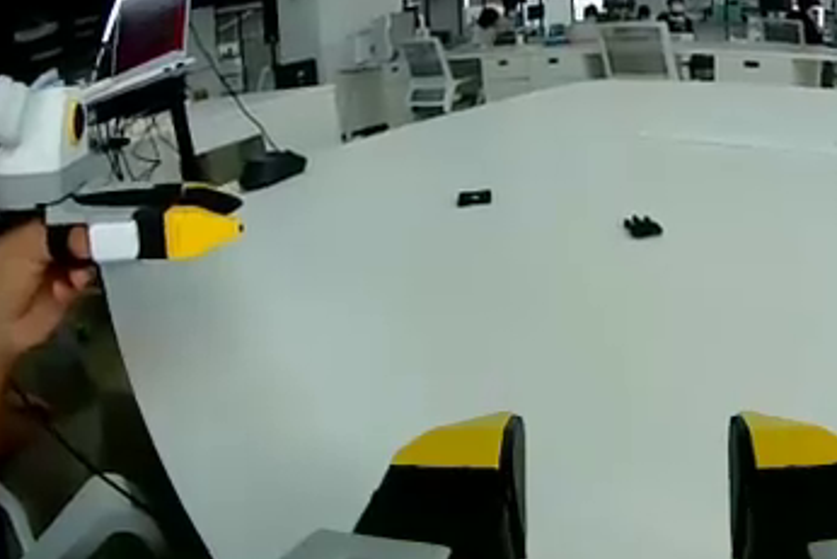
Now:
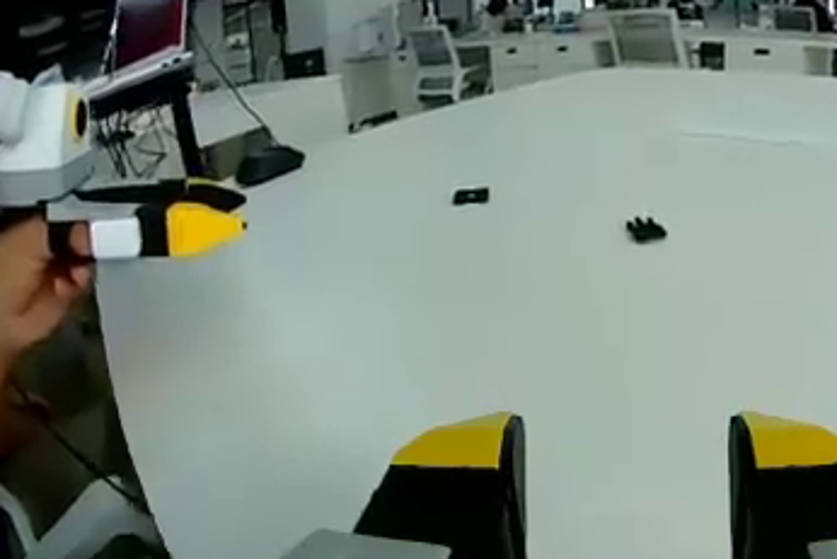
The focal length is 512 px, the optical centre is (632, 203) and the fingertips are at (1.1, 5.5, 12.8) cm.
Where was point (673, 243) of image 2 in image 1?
[667, 244]
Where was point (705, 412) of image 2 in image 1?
[702, 413]
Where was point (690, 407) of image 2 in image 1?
[688, 409]
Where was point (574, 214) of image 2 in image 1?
[571, 219]
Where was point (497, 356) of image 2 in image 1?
[494, 359]
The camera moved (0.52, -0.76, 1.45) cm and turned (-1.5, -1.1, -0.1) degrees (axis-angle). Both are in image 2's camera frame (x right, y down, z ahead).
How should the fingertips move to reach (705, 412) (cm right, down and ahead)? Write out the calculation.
Match in image 1: (702, 413)
Lens distortion: too large to triangulate
Estimated depth: about 18.5 cm
Right of the camera: about 2.8 cm
Down from the camera: about 8.1 cm
Offset = (right, down, depth) - fingertips = (2.8, 8.1, 18.5) - (1.1, 5.5, 12.8) = (1.7, 2.6, 5.7) cm
Between the fingers? no
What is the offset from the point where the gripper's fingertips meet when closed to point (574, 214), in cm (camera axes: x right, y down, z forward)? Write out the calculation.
Match in image 1: (571, 219)
Lens distortion: too large to triangulate
Estimated depth: about 37.7 cm
Right of the camera = (x - centre x) * depth / focal length = (574 - 632) * 37.7 / 512 = -4.3 cm
Down from the camera = (y - centre y) * depth / focal length = (214 - 203) * 37.7 / 512 = 0.8 cm
Offset = (right, down, depth) - fingertips = (-4.3, 0.8, 37.7) - (1.1, 5.5, 12.8) = (-5.4, -4.7, 24.9) cm
Between the fingers? no
